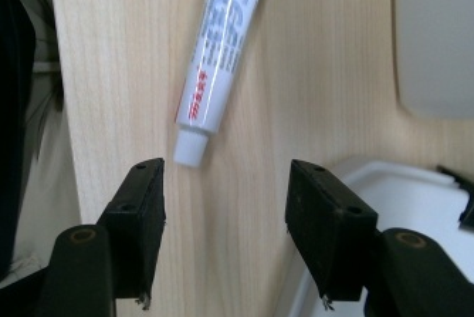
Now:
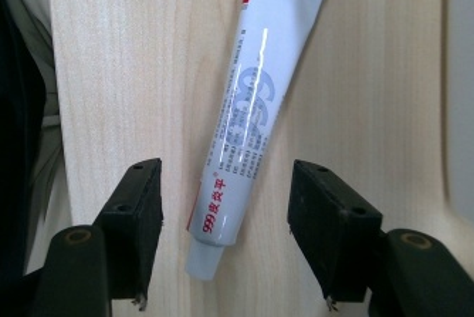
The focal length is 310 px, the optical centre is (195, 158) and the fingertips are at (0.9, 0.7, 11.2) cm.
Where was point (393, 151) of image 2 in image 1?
[353, 57]
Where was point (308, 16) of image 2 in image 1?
out of view
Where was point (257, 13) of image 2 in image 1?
out of view
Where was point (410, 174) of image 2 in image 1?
[368, 78]
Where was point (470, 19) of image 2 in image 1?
out of view
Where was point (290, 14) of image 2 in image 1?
out of view
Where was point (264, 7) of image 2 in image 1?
out of view
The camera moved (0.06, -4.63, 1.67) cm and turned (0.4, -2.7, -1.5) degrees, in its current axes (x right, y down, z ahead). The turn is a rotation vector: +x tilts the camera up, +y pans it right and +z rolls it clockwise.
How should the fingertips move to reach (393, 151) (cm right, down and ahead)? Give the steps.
Same point in image 1: (353, 57)
Lens distortion: small
With the camera's turn undone = (353, 57) rotated by (-0.4, 2.7, 1.5) degrees = (374, 61)
Disparity in y = 61 - 151 = -90 px
Pixels from centre = 61 - 158 = -97 px
Depth = (focal length × move down - pixels from centre × move ahead) / disparity = (310 × (-4.63) - (-97) × 1.67) / (-90) = (-1435.3 - (-161.99)) / (-90) = -1273.31 / (-90) = 14.1 cm
Right of the camera ≈ 9.1 cm
Down from the camera ≈ -0.4 cm
From the fingertips = (right, down, depth) - fingertips = (9.1, -0.4, 14.1) - (0.9, 0.7, 11.2) = (8.2, -1.1, 2.9) cm
Would the fingertips close on that exact spot? no
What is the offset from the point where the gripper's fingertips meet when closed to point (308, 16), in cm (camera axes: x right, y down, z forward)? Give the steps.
Same point in image 1: out of view, so can't triangulate
Estimated depth ≈ 12.9 cm
Right of the camera = (x - centre x) × depth / focal length = (308 - 195) × 12.9 / 310 = 4.7 cm
Down from the camera = (y - centre y) × depth / focal length = (16 - 158) × 12.9 / 310 = -5.9 cm
From the fingertips = (right, down, depth) - fingertips = (4.7, -5.9, 12.9) - (0.9, 0.7, 11.2) = (3.8, -6.6, 1.7) cm
Would the fingertips close on that exact spot? no
